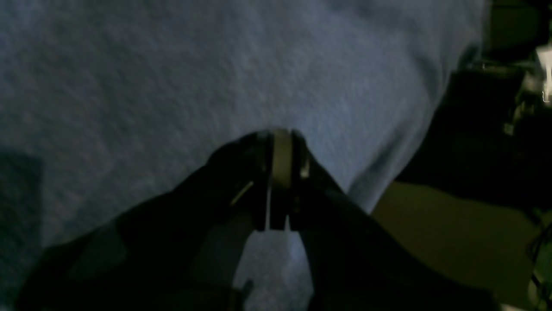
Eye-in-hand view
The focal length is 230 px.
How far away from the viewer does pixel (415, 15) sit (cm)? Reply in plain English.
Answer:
From the viewpoint of this photo, pixel (415, 15) is 19.1 centimetres away.
